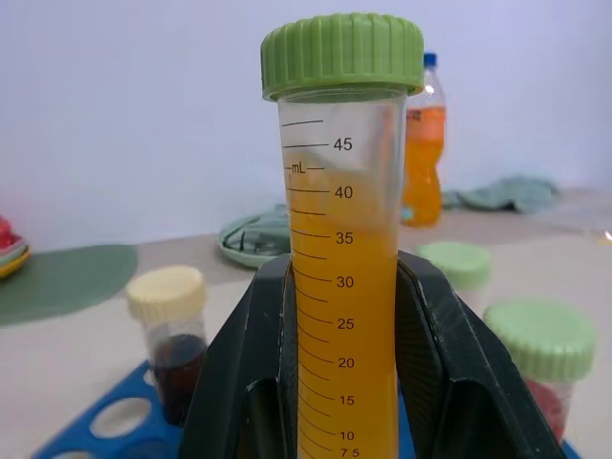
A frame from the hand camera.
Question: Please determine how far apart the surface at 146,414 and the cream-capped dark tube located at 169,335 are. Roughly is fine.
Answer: approx 6cm

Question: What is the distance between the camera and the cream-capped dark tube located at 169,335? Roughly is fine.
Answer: Looks like 18cm.

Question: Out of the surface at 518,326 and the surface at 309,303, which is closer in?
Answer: The surface at 309,303, I think.

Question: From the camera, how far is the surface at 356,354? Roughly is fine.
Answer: Somewhere near 9cm.

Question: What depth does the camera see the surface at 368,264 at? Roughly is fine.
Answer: Maybe 8cm.

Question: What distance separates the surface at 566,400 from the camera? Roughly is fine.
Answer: 13cm or so.

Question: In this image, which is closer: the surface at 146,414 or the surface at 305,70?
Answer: The closer one is the surface at 305,70.

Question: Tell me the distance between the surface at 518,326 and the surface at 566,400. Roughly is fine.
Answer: It's about 3cm.

